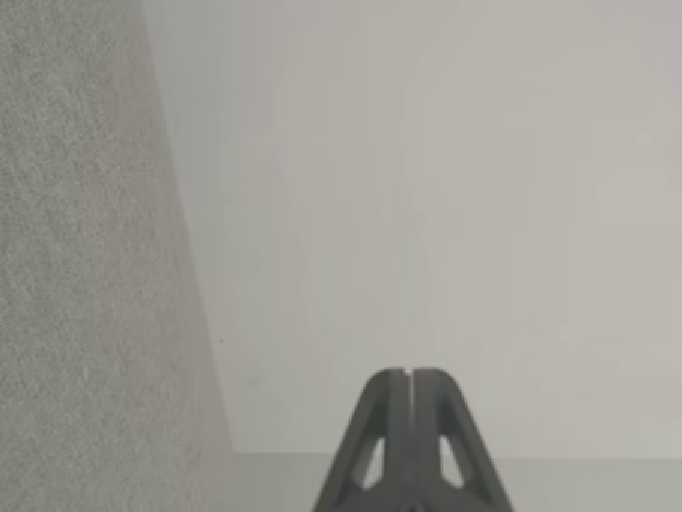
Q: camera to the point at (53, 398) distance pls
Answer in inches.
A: About 10.1 inches.
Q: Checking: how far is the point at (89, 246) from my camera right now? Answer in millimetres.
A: About 284 millimetres.
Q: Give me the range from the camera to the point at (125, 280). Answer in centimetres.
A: About 32.1 centimetres.
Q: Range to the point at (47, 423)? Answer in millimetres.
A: About 253 millimetres.
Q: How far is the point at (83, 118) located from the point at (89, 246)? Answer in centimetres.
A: About 4.7 centimetres.
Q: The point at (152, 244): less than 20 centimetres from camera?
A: No.
